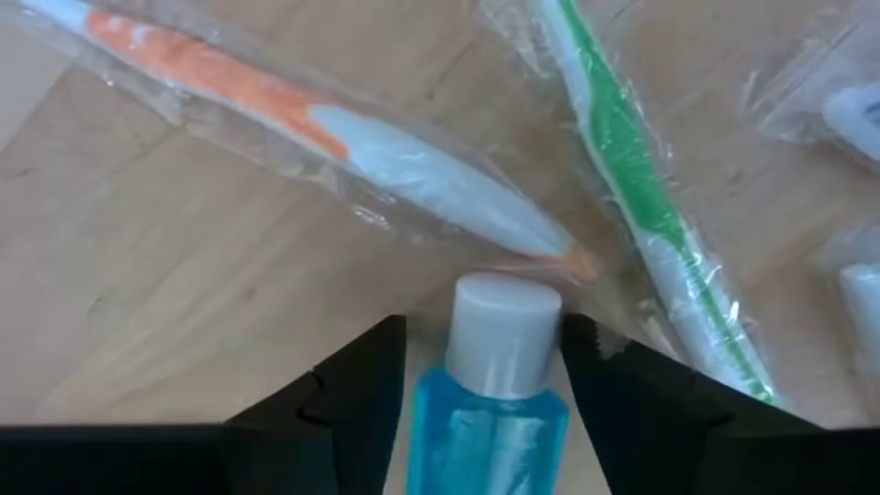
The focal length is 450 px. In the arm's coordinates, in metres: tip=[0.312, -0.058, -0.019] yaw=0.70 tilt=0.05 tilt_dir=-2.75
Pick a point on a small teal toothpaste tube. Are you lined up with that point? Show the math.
Small teal toothpaste tube: pixel (490, 392)
Going straight down, the gripper lands at: (484, 329)
Error right in the image: about 0.000 m
Error up in the image: about -0.001 m
Image right, in the arm's axes = (cos(yaw), sin(yaw)) = (cos(0.70), sin(0.70)) = (0.765, 0.644)
Image up, in the arm's axes = (-sin(yaw), cos(yaw)) = (-0.644, 0.765)
Move = error right * image right + error up * image up = 0.000 * (0.765, 0.644) + (-0.001) * (-0.644, 0.765) = (0.001, -0.001) m
New position = tip + move = (0.312, -0.058) + (0.001, -0.001) = (0.313, -0.059) m
Distance to move = sqrt(0.001^2 + (-0.001)^2) = 0.001 m
Lined up (within 0.02 m)? 0.001 < 0.02, so yes
